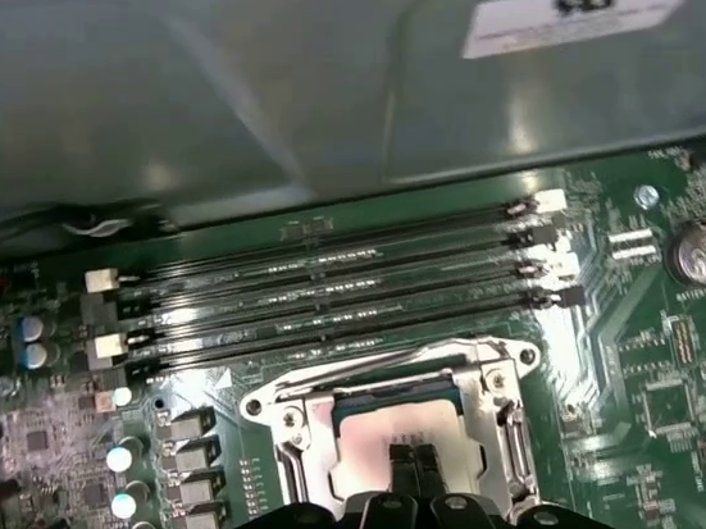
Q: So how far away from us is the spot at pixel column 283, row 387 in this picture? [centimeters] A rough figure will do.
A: 17
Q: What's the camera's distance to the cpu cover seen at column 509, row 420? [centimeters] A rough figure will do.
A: 17
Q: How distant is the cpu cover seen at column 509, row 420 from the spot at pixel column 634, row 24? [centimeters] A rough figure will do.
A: 13
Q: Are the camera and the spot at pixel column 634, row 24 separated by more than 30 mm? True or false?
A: True
